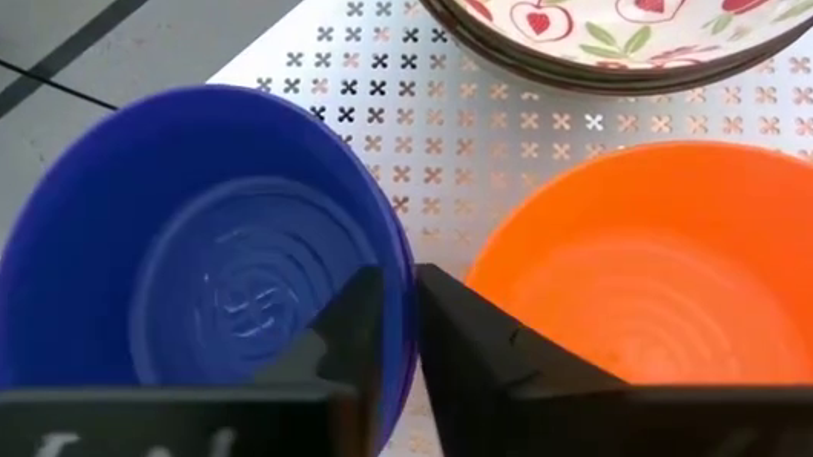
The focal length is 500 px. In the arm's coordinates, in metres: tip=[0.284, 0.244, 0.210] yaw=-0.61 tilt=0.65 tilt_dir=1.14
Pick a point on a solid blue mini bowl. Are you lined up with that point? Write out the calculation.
Solid blue mini bowl: pixel (207, 215)
Spot straight below the gripper: (413, 313)
Error right in the image ≈ -0.057 m
Error up in the image ≈ 0.026 m
Image right, in the arm's axes = (cos(yaw), sin(yaw)) = (cos(-0.61), sin(-0.61)) = (0.820, -0.573)
Image up, in the arm's axes = (-sin(yaw), cos(yaw)) = (0.573, 0.820)
Move = error right · image right + error up · image up = -0.057 · (0.820, -0.573) + 0.026 · (0.573, 0.820) = (-0.032, 0.054) m
Target = tip + move = (0.284, 0.244) + (-0.032, 0.054) = (0.252, 0.298) m
Distance to move = √((-0.032)² + 0.054²) = 0.063 m
Lined up (within 0.02 m)? 0.063 ≥ 0.02, so no
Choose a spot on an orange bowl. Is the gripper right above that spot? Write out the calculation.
Orange bowl: pixel (657, 261)
Spot straight below the gripper: (413, 313)
Error right in the image ≈ 0.073 m
Error up in the image ≈ 0.012 m
Image right, in the arm's axes = (cos(yaw), sin(yaw)) = (cos(-0.61), sin(-0.61)) = (0.820, -0.573)
Image up, in the arm's axes = (-sin(yaw), cos(yaw)) = (0.573, 0.820)
Move = error right · image right + error up · image up = 0.073 · (0.820, -0.573) + 0.012 · (0.573, 0.820) = (0.067, -0.032) m
Target = tip + move = (0.284, 0.244) + (0.067, -0.032) = (0.351, 0.212) m
Distance to move = √(0.067² + (-0.032)²) = 0.074 m
Lined up (within 0.02 m)? 0.074 ≥ 0.02, so no
